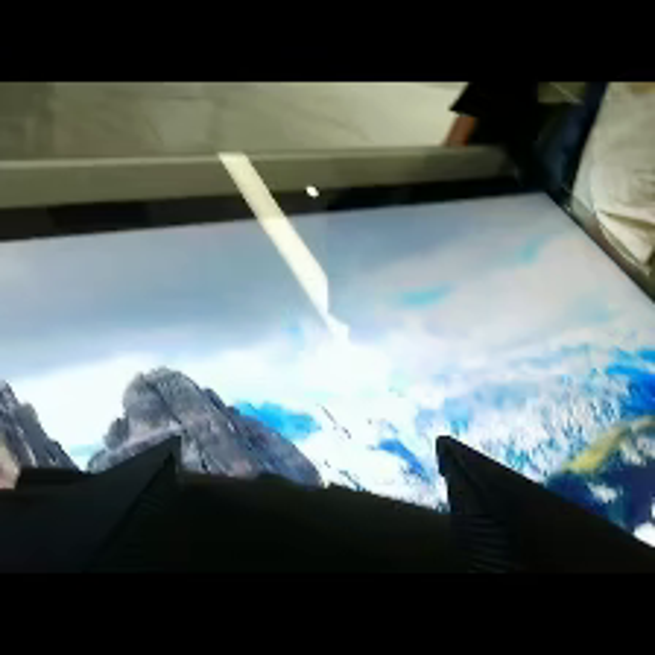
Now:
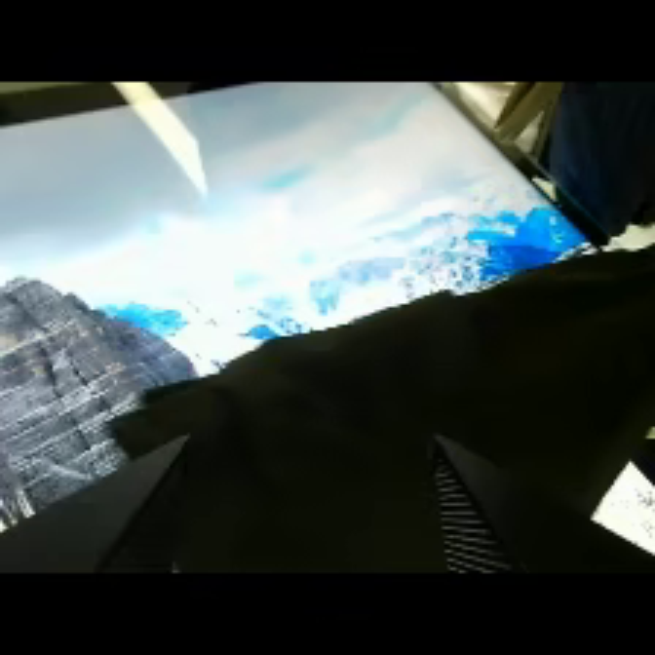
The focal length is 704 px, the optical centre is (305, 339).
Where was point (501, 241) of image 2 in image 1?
[642, 378]
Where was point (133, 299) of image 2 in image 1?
[267, 399]
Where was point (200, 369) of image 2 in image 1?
[324, 477]
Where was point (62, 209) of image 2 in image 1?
[207, 303]
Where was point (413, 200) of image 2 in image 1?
[551, 327]
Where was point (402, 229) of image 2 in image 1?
[538, 356]
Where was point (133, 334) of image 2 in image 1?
[262, 434]
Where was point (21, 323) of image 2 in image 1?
[159, 411]
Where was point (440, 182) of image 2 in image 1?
[578, 312]
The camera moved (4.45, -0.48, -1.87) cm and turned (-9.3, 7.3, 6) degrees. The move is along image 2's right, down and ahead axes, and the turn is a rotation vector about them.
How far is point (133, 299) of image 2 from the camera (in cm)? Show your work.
Same point in image 1: (267, 399)
Lens distortion: small
Corrected for the turn = (267, 399) rotated by (9.3, -7.3, -6) degrees = (177, 293)
Shift in x = 177 - 133 = 44 px
Pixels from centre = 177 - 305 = -128 px
Depth = (focal length * move right - pixels from centre * move ahead) / shift = (704 * 4.45 - (-128) * (-1.87)) / 44 = (3132.8 - 239.36) / 44 = 2893.44 / 44 = 65.8 cm
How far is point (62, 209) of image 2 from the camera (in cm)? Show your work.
Same point in image 1: (207, 303)
Lens distortion: small
Corrected for the turn = (207, 303) rotated by (9.3, -7.3, -6) degrees = (101, 200)
Shift in x = 101 - 62 = 39 px
Pixels from centre = 101 - 305 = -204 px
Depth = (focal length * move right - pixels from centre * move ahead) / shift = (704 * 4.45 - (-204) * (-1.87)) / 39 = (3132.8 - 381.48) / 39 = 2751.32 / 39 = 70.5 cm
